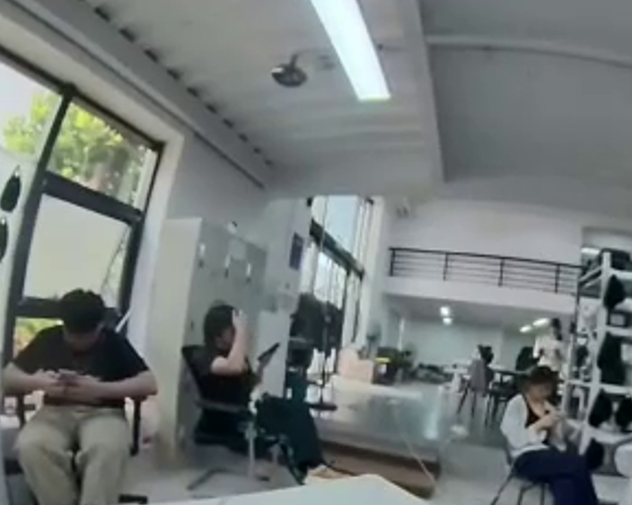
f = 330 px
Comparing the point at 213,183 with the point at 536,424, the nearer to the camera is the point at 536,424.
The point at 352,350 has a depth from the camera of 481 centimetres.
Of the two, the point at 93,159 and the point at 297,376, the farther is the point at 297,376.
Measured point to point, the point at 536,424 and the point at 93,159 are 370 centimetres apart.
The estimated depth of the point at 339,424 from the camera is 289 centimetres.
The scene depth at the point at 288,484 is 198 centimetres.
